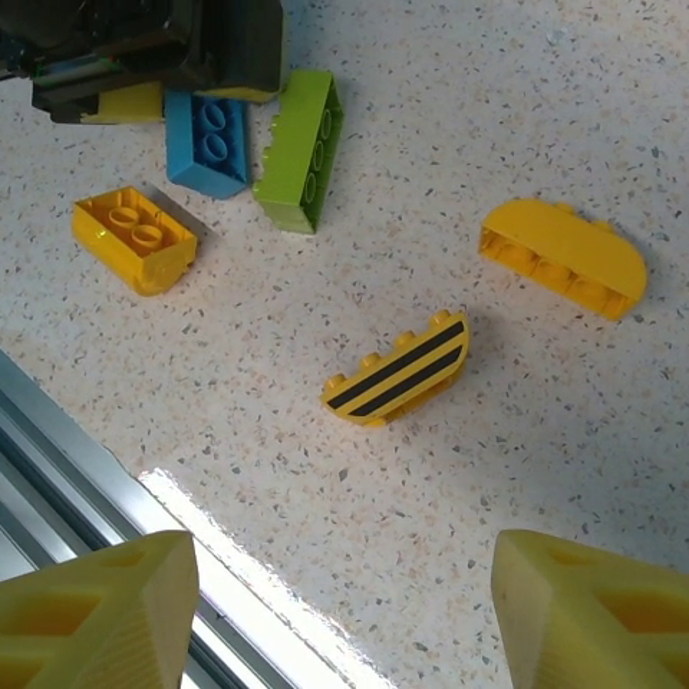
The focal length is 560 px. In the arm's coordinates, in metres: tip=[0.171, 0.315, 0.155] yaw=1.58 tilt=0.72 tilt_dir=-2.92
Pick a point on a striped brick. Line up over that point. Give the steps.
Striped brick: pixel (398, 369)
Going straight down, the gripper lands at: (407, 517)
Offset right in the picture ≈ 0.001 m
Offset up in the picture ≈ 0.055 m
Picture right, in the arm's axes = (cos(yaw), sin(yaw)) = (cos(1.58), sin(1.58)) = (-0.009, 1.000)
Picture up, in the arm's axes = (-sin(yaw), cos(yaw)) = (-1.000, -0.009)
Move = offset right · picture right + offset up · picture up = 0.001 · (-0.009, 1.000) + 0.055 · (-1.000, -0.009) = (-0.055, 0.001) m
New position = tip + move = (0.171, 0.315) + (-0.055, 0.001) = (0.116, 0.316) m
Distance to move = √((-0.055)² + 0.001²) = 0.055 m
Already lined up (within 0.02 m)? 0.055 ≥ 0.02, so no
